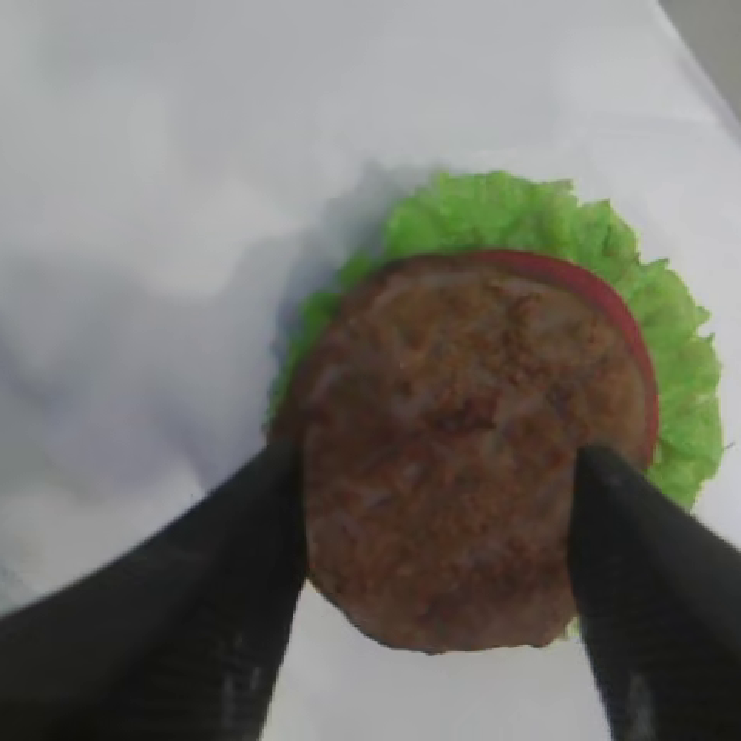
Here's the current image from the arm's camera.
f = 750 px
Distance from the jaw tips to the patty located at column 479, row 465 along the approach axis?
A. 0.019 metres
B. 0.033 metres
B
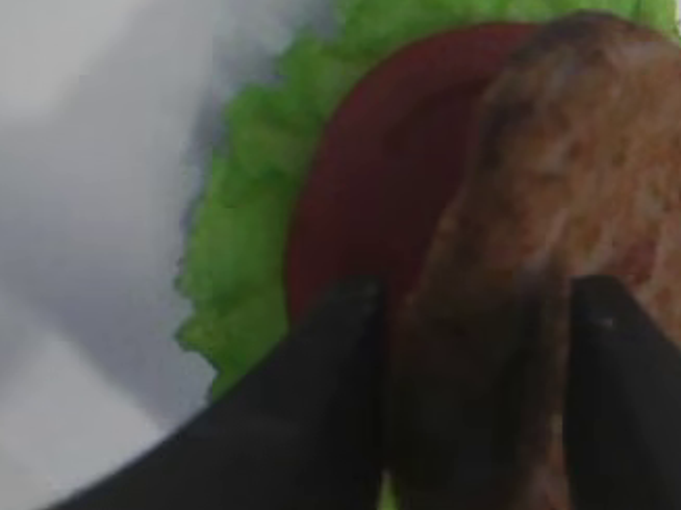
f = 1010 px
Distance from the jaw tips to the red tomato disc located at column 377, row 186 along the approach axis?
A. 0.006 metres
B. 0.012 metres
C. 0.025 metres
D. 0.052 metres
D
